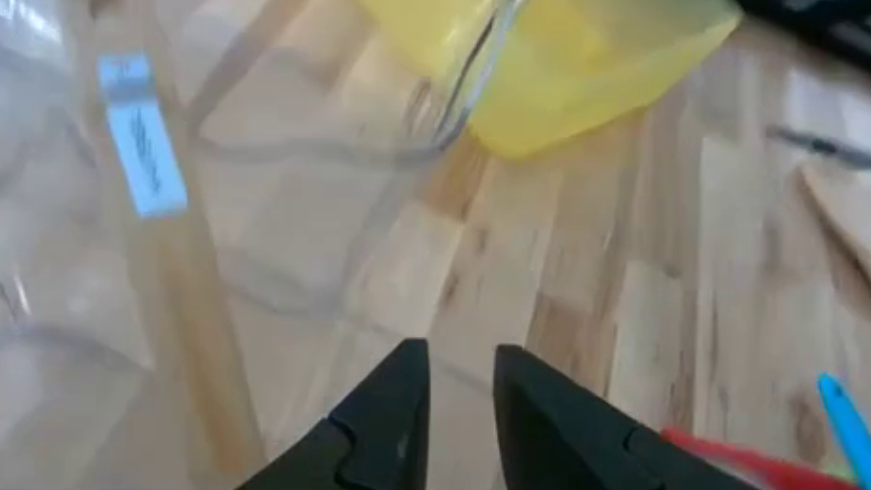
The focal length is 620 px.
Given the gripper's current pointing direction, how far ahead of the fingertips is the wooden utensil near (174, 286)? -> 5 cm
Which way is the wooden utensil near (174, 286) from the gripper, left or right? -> Left
